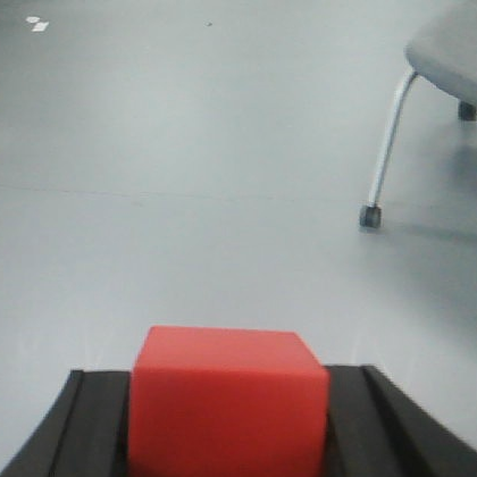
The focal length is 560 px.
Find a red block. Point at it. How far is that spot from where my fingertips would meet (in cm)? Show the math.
Where the fingertips would meet: at (225, 394), depth ~ 12.0 cm
Red block: at (229, 402), depth ~ 9.2 cm
Forward = object depth - fingertip depth = 9.2 - 12.0 = -2.8 cm
Right of the fingertips ~ 0.1 cm
Down from the fingertips ~ -0.6 cm
Total distance = sqrt(forward**2 + right**2 + down**2) = sqrt((-2.8)**2 + 0.1**2 + (-0.6)**2) = 2.9 cm
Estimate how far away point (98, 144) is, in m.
1.769
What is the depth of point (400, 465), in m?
0.087
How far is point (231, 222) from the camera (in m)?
1.480
